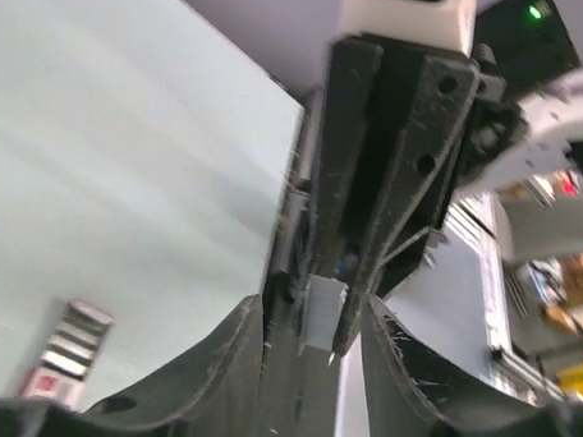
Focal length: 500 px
est. distance point x=17, y=82 to point x=310, y=129 (millimeters)	409
viewer distance to point x=321, y=198 (millimeters)	216
point x=310, y=129 observed depth (millimeters)	760
more remote of point x=53, y=145 and point x=304, y=414	point x=304, y=414
depth margin point x=211, y=159 over point x=17, y=82 (millimeters)	135
point x=45, y=359 depth estimate (millimeters)	393
Euclidean distance point x=53, y=145 to point x=304, y=414 (millimeters)	375
